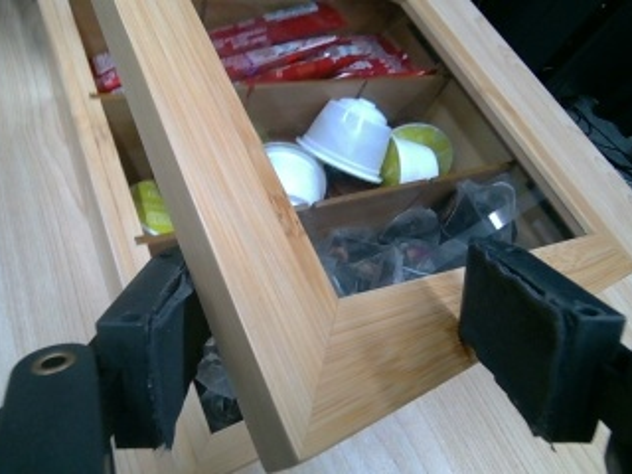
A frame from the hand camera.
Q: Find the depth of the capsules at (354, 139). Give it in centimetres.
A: Roughly 21.9 cm from the viewpoint.
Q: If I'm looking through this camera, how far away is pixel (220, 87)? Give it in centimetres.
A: Maybe 10.6 cm.
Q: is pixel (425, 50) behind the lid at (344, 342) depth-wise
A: yes
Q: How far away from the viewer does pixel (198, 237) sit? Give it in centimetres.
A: Somewhere near 8.4 cm.
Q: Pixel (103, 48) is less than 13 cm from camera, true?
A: no
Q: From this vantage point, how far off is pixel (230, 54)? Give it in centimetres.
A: 23.0 cm from the camera.
